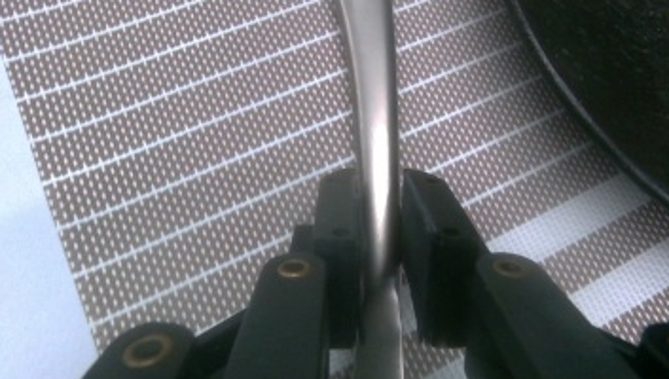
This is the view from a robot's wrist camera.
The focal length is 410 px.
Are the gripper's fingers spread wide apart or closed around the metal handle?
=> The gripper's fingers are closed around the metal handle.
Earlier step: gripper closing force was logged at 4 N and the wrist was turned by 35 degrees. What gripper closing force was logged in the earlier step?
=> The gripper closing force was logged at 4 N.
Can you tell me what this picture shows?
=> A black two-fingered gripper is around a shiny metal handle above a brown and white striped woven mat, with a dark round-edged object at the upper right.
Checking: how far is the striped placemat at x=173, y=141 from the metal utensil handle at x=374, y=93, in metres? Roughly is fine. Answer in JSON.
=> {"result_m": 0.06}
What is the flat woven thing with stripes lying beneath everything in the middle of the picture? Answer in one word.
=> Placemat
